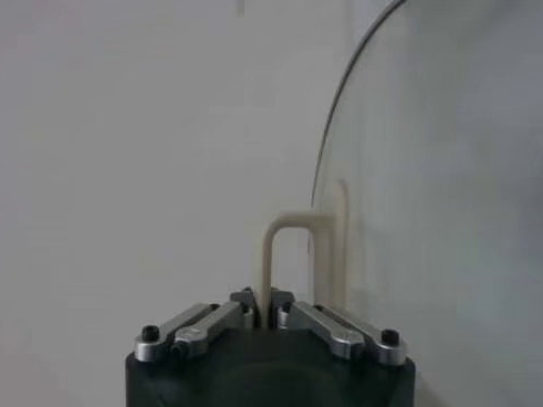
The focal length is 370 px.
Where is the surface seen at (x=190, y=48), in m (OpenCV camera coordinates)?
(-0.123, -0.235, 0.542)

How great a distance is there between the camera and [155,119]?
550 mm

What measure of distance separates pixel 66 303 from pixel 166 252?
187mm

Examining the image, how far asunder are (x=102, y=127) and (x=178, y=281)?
0.269m

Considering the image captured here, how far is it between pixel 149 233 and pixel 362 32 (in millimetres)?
435

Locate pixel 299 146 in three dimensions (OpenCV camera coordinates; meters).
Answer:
(0.041, -0.087, 0.565)

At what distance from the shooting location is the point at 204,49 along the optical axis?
0.544 m

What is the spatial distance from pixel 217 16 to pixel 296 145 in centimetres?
22.7

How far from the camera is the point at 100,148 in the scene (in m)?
0.548

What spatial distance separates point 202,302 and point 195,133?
26.9 cm

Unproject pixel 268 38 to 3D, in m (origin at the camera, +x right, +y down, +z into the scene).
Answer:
(-0.006, -0.248, 0.547)

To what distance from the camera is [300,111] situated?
560mm

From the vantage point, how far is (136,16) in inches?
20.94

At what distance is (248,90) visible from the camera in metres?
0.553

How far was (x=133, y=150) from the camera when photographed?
1.811 ft

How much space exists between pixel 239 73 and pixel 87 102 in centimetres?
23.7

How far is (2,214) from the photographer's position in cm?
54.5

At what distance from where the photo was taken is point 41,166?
1.785ft
